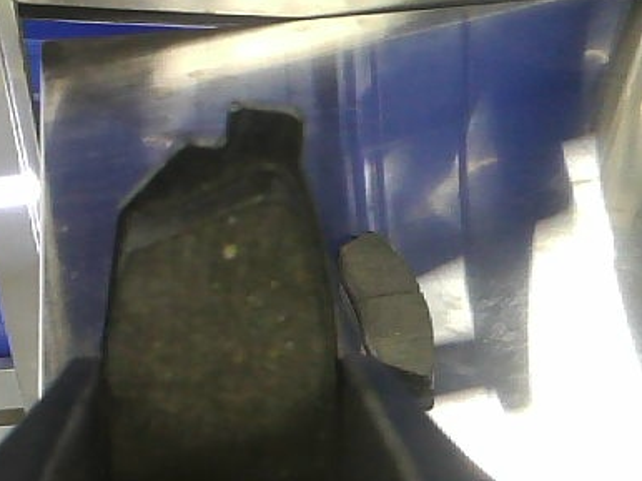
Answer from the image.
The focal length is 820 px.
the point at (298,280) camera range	11.0 cm
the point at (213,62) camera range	60.7 cm
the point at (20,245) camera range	72.5 cm
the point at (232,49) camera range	62.5 cm
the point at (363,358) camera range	11.9 cm
